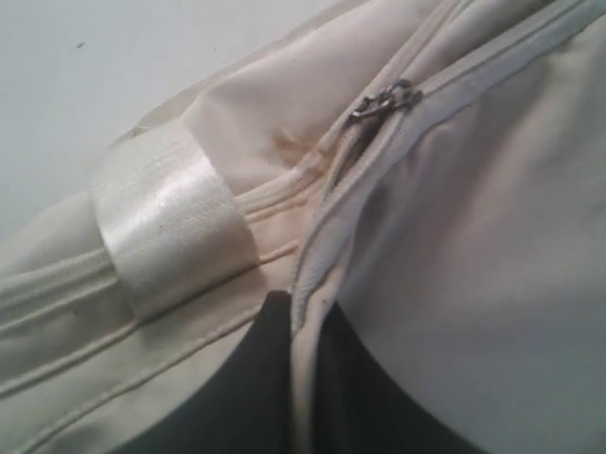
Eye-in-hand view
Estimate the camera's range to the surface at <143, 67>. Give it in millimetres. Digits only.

248

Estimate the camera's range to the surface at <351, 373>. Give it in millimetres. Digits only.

81

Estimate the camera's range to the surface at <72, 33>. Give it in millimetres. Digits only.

249

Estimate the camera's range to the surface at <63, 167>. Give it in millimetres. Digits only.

236

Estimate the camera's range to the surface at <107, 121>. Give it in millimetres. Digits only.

241

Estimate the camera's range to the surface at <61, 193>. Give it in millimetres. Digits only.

232

